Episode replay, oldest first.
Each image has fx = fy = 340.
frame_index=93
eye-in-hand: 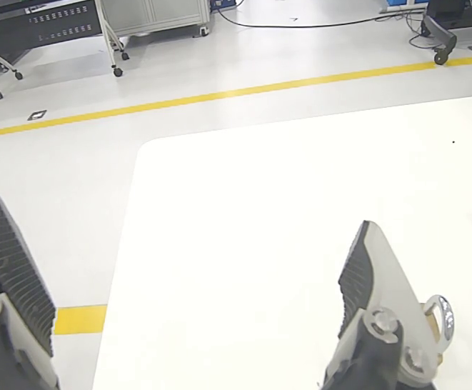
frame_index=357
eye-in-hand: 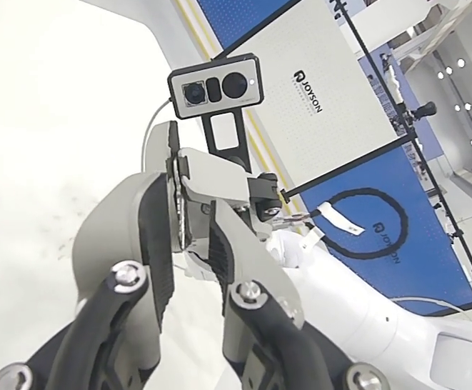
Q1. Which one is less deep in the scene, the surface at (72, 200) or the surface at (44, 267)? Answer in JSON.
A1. {"answer": "surface at (44, 267)"}

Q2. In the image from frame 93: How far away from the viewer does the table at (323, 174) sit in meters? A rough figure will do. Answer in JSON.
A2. {"answer_m": 0.4}

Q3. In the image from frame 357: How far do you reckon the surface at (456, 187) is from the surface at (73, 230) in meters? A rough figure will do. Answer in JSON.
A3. {"answer_m": 7.3}

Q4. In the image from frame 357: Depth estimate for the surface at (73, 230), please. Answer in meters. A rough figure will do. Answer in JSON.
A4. {"answer_m": 0.3}

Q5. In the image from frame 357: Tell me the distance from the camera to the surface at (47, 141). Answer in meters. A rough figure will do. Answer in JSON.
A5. {"answer_m": 0.3}

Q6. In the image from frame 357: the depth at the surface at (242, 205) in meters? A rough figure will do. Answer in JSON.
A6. {"answer_m": 0.2}

